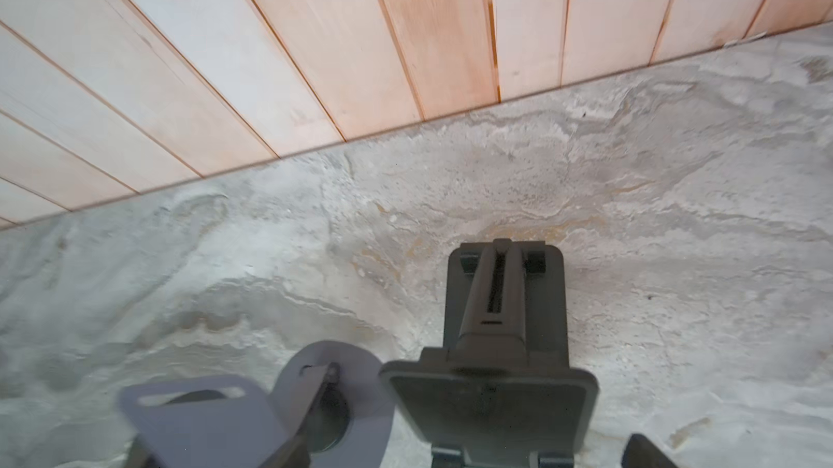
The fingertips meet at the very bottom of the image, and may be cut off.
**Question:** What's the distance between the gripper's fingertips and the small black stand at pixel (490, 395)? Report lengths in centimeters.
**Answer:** 2.1 centimetres

